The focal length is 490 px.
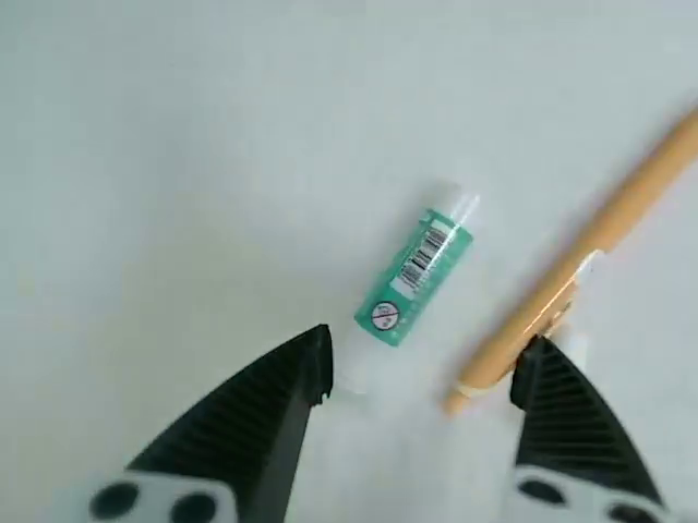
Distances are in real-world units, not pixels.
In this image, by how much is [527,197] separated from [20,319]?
0.233 m

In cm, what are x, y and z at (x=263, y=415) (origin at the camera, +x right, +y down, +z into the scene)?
(-1.9, 3.0, 9.7)

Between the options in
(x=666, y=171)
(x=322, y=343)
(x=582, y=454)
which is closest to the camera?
(x=582, y=454)

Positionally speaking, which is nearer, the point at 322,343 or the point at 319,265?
the point at 322,343

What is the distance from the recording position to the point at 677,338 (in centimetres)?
17.1

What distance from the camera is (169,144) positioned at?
8.58 inches

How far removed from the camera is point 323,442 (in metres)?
0.195

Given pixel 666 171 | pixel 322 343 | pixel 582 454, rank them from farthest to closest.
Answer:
pixel 666 171
pixel 322 343
pixel 582 454

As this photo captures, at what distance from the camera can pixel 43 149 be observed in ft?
0.765

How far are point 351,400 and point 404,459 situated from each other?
0.029 meters

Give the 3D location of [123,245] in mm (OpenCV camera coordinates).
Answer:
(-105, -7, 220)

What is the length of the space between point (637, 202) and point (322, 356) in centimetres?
12.2

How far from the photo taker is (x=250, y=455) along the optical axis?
8.6 centimetres

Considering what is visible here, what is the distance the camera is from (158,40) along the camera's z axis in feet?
0.729

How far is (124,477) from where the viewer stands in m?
0.075

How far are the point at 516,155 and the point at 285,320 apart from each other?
111 millimetres

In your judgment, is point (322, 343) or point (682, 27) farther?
point (682, 27)

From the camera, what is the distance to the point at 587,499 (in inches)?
2.93

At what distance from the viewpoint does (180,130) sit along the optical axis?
0.713 ft

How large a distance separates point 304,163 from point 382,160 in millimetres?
33

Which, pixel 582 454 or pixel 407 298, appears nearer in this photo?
pixel 582 454

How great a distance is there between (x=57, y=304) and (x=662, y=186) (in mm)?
253

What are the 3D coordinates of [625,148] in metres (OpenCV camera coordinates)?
(0.096, -0.041, 0.178)
